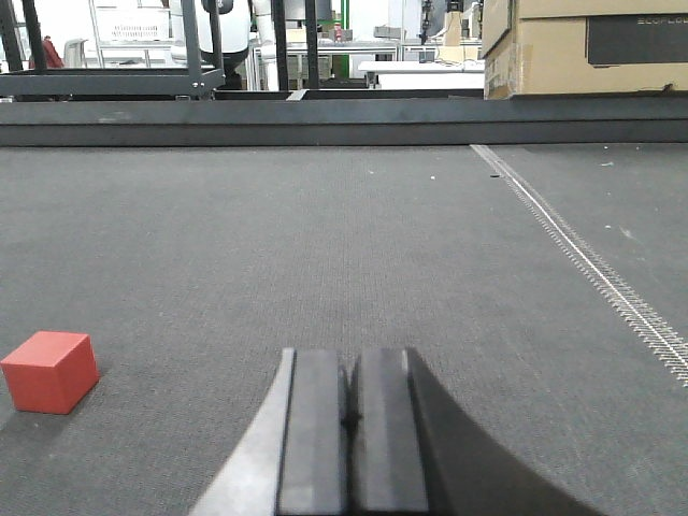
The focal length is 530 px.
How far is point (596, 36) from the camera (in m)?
0.848
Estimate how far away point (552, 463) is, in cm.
27.8
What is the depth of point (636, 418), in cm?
30.9
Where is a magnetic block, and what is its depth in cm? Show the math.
Location: (51, 371)
Edge pixels: (49, 331), (49, 412)
Apparent size = 412 − 331 = 81 px
Real size ≈ 4.9 cm
Distance = focal length × real size ÷ apparent size = 530 × 4.9 ÷ 81 = 32.1 cm
